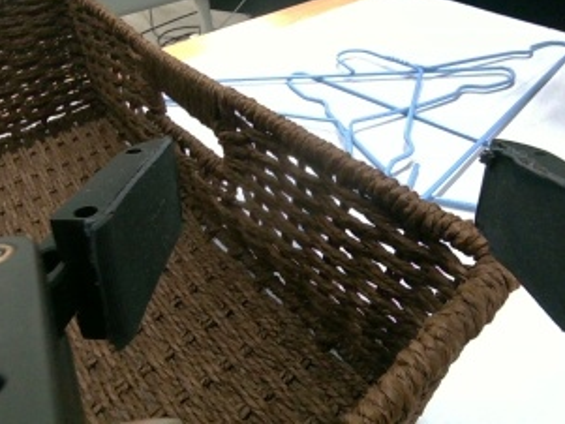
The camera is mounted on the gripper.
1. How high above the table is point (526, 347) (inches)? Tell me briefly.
Relative to the table, the height of point (526, 347) is 0.0 in.
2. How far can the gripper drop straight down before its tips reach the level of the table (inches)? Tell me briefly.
The tool tip's height over the table is 5.5 in.
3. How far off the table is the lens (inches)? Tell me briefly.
The lens's height over the table is 8.3 in.
